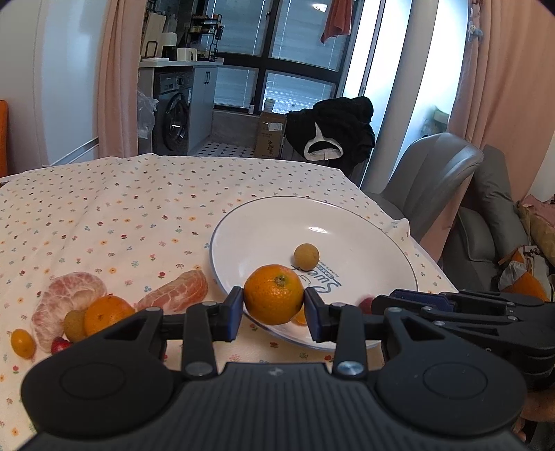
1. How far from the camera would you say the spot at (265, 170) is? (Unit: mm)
Approx. 468 mm
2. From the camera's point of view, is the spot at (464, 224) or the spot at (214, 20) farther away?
The spot at (214, 20)
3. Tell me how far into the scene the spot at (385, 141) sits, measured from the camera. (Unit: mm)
Approx. 1159 mm
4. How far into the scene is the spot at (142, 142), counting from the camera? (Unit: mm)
Approx. 1302 mm
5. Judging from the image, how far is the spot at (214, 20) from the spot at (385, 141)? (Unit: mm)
Approx. 2168 mm
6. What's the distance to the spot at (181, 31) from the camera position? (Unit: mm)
Approx. 1904 mm
